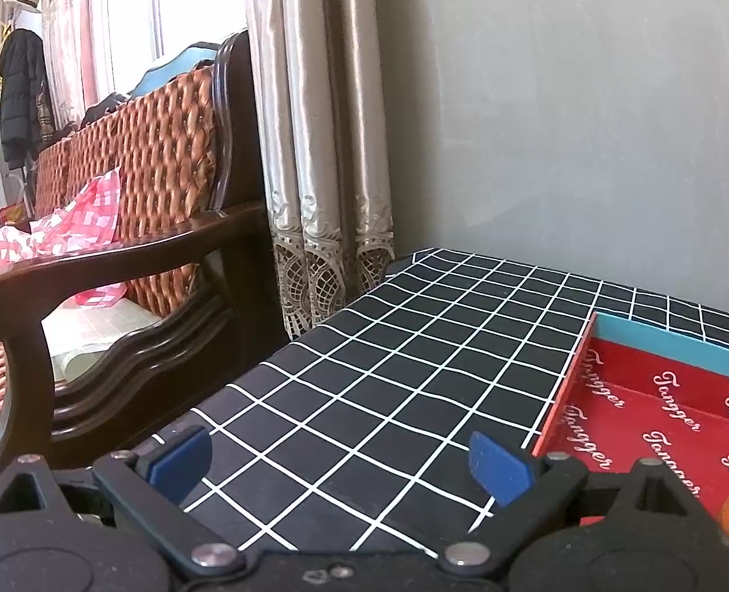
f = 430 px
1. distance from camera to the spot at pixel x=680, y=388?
~0.26m
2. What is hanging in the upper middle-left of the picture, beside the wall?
It is a shiny beige curtain with a lace-like patterned border at the bottom.
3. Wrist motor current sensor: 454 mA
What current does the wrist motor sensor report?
454 mA
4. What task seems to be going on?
Unclear, perhaps reaching toward the table
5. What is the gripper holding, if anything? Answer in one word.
Nothing
